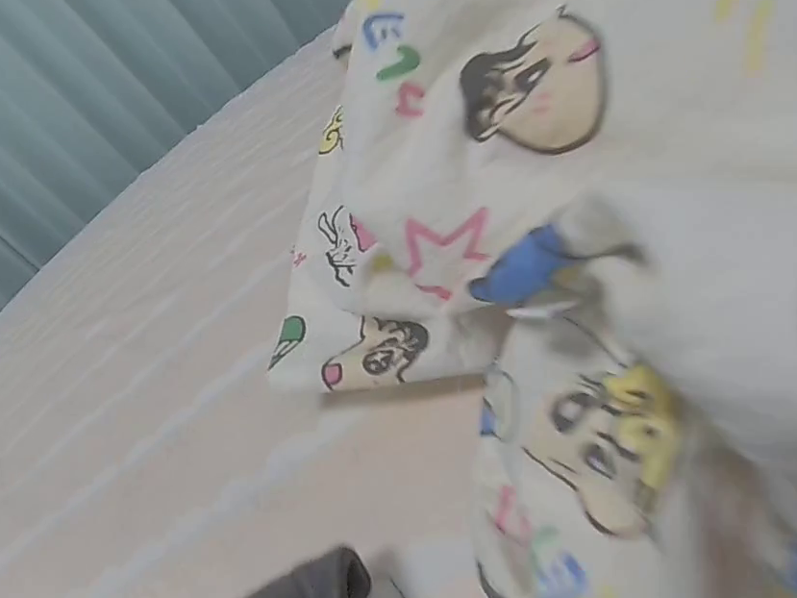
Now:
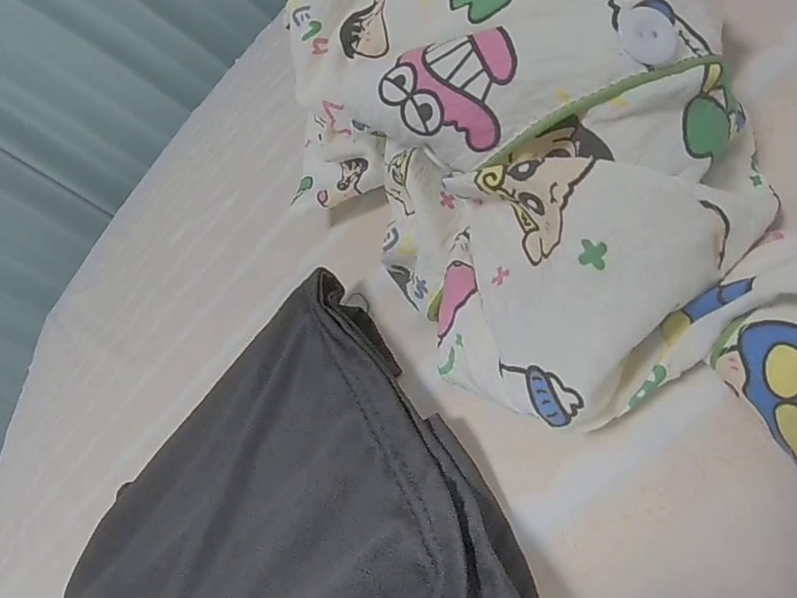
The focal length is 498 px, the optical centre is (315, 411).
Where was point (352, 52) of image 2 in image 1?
[483, 128]
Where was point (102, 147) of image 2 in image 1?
[41, 196]
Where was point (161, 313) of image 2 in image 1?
[52, 445]
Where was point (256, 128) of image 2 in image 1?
[213, 211]
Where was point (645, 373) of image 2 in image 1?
out of view
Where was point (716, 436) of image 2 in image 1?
out of view
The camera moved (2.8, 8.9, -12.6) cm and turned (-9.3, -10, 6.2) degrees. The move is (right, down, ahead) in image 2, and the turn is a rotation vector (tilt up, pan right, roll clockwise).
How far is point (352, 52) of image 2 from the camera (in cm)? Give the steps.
Same point in image 1: (483, 128)
Lens distortion: too large to triangulate
Estimated depth ≈ 20.7 cm
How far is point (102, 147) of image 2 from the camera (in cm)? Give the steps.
Same point in image 1: (41, 196)
Lens distortion: too large to triangulate
Estimated depth ≈ 138.2 cm
